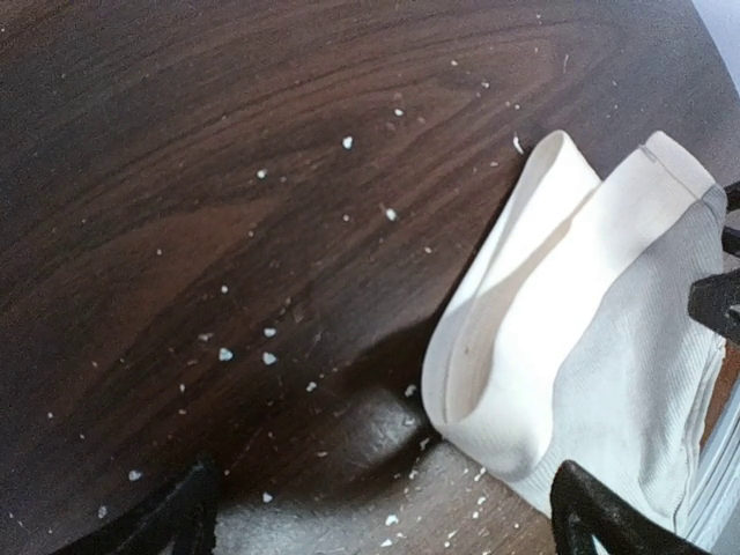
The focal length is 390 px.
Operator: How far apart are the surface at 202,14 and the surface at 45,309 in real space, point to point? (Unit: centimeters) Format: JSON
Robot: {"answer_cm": 10.2}
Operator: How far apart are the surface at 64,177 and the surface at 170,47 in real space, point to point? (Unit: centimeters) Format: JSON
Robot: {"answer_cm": 5.1}
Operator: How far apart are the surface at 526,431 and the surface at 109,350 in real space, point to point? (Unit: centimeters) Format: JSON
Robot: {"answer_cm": 11.8}
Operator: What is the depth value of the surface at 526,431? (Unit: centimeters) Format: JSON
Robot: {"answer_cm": 9.9}
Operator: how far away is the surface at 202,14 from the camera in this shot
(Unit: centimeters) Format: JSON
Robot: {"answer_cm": 9.6}
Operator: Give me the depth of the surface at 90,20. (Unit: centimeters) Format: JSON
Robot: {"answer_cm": 8.2}
